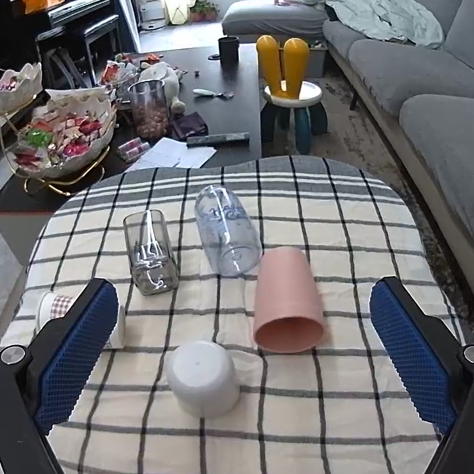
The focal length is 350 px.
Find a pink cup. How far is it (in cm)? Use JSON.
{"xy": [288, 301], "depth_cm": 33.1}
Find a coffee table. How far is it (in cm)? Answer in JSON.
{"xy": [233, 113], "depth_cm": 103.5}
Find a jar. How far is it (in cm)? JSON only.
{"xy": [146, 108], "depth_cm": 88.1}
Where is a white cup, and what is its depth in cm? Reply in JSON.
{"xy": [203, 377], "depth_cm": 27.7}
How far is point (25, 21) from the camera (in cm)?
190.6
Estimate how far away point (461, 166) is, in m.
0.78
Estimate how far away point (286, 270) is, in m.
0.37
